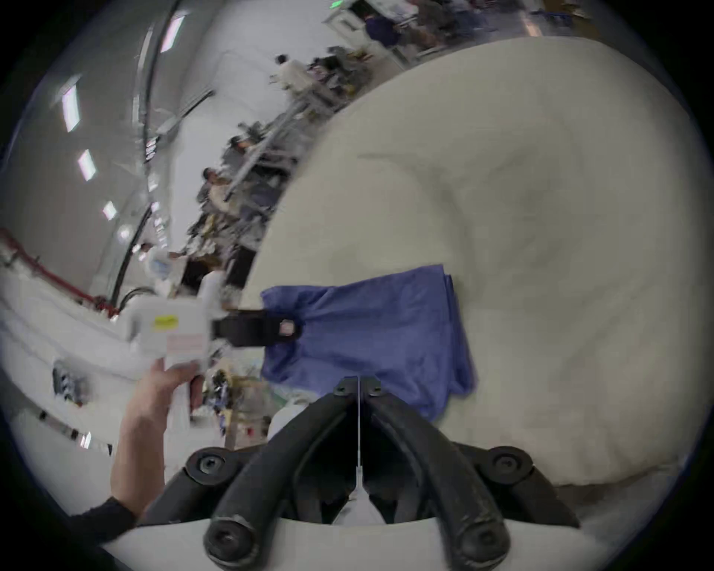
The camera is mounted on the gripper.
(1) What's the depth to the blue cloth located at (379,329) in centimeters? Digits only.
Solution: 31.2
(2) please estimate depth for pixel (421,335)
(Unit: centimeters) Digits only.
Solution: 26.9
(3) Estimate the distance from the camera to pixel (395,357). (Unit: centimeters) Digits only.
Solution: 28.0
(4) Camera distance of pixel (383,220) in centimeters? Digits only.
Solution: 40.8
(5) Check whether the distance from the camera to pixel (532,286) is below 8 cm.
Solution: no
(6) Depth estimate for pixel (328,279), please. (Unit: centimeters) Digits only.
Solution: 46.4
(7) Is pixel (271,274) nearer to the point the photo was taken from than pixel (225,192)?
Solution: yes
